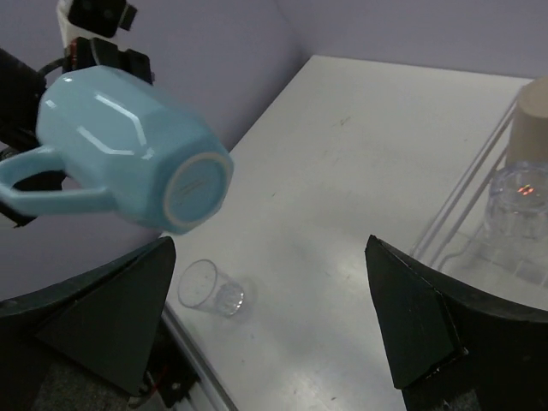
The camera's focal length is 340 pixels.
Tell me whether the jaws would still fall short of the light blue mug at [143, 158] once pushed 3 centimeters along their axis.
Yes.
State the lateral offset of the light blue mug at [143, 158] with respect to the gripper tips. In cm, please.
Around 6.4 centimeters left.
